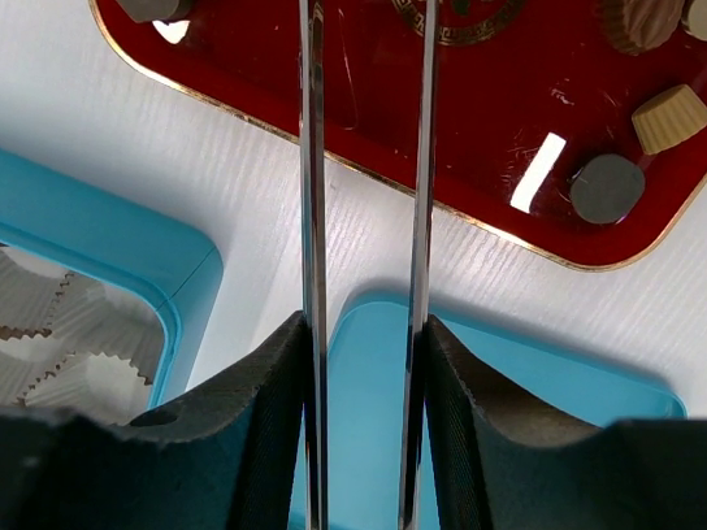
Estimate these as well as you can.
Q1. How far do you reckon the red tray at (528, 78) is from the chocolate at (668, 117) (centimeters)? No need to be exact.
A1. Around 5 cm.

Q2. Let me know the depth of the red tray at (528, 78). Measure in centimeters. No need to be exact.
A2. I'd say 20 cm.

Q3. Depth of the spot at pixel (78, 114) from the viewer (centimeters)? No need to be exact.
A3. Looks like 22 cm.

Q4. What's the camera's distance to the chocolate at (668, 117) (centimeters)? No need to be exact.
A4. Approximately 18 cm.

Q5. From the spot at pixel (332, 517), how far is the spot at pixel (44, 165) (centimeters)? No need to be exact.
A5. 25 cm or so.

Q6. Please tell me whether the spot at pixel (38, 1) or the spot at pixel (437, 365) is farther from the camera.
A6. The spot at pixel (38, 1).

Q7. am i right that the spot at pixel (332, 517) is further from camera than the spot at pixel (659, 198)
Answer yes or no.
A7. Yes.

